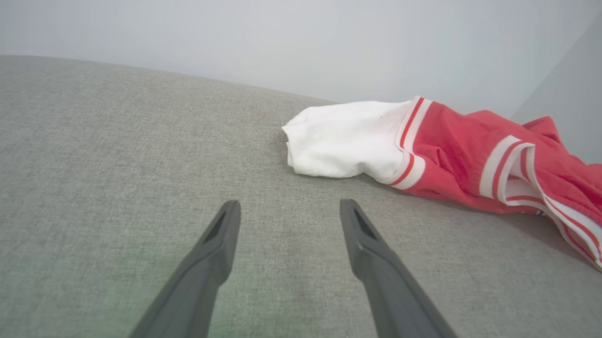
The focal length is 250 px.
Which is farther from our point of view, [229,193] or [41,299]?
[229,193]

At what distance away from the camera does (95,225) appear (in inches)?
5.40

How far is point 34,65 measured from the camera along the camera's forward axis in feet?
0.812

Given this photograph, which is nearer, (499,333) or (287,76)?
(499,333)

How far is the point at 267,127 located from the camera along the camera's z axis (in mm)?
242

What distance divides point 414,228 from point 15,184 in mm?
265

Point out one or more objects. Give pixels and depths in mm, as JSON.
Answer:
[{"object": "pale wall", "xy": [274, 34], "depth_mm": 430}]

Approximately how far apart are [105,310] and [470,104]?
717 mm

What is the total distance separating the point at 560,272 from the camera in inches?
7.49

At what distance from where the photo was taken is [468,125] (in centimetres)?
21.2

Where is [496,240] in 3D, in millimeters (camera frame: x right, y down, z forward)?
(153, 57, 198)

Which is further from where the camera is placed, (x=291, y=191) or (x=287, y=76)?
(x=287, y=76)

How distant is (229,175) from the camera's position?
185 mm

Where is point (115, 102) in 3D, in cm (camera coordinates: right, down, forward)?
(-17.4, -6.3, 22.6)

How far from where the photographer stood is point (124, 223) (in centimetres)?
14.2

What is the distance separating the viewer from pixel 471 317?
0.149 meters

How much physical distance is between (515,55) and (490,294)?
0.583 metres

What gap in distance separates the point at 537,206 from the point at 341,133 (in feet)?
0.549
